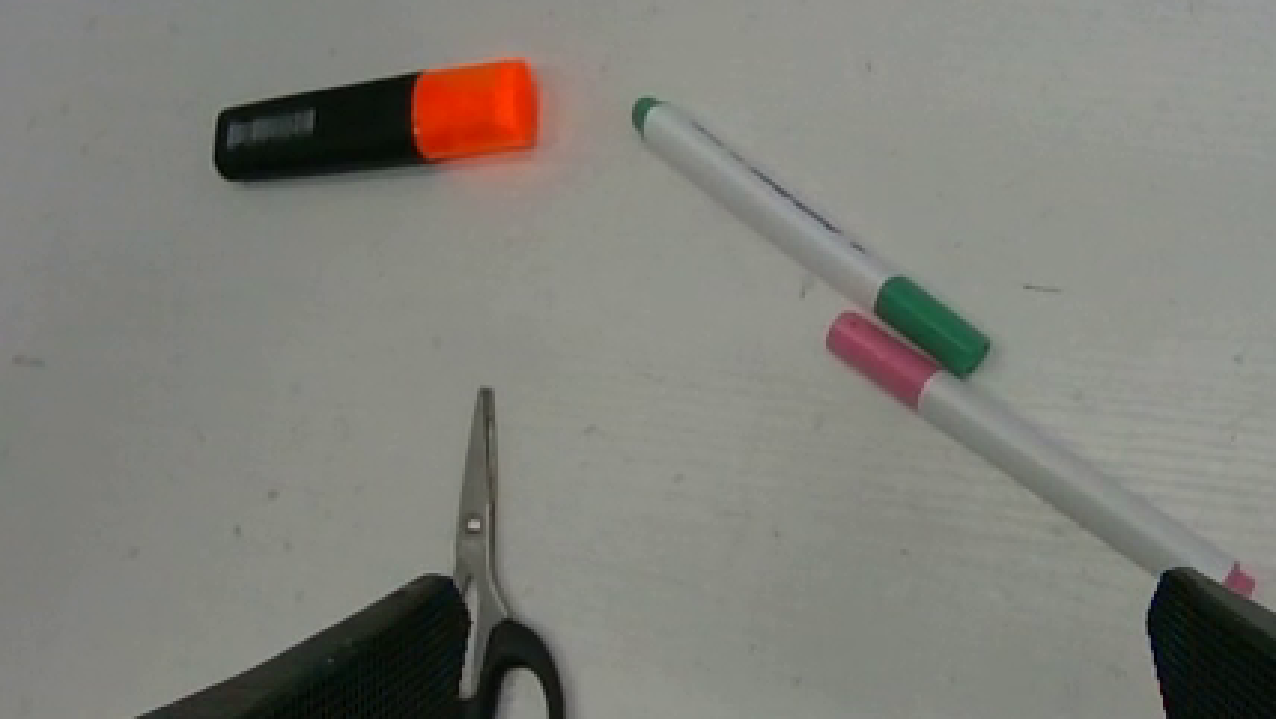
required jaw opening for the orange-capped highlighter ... 0.025 m
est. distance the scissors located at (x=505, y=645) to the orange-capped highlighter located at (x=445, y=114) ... 0.152 m
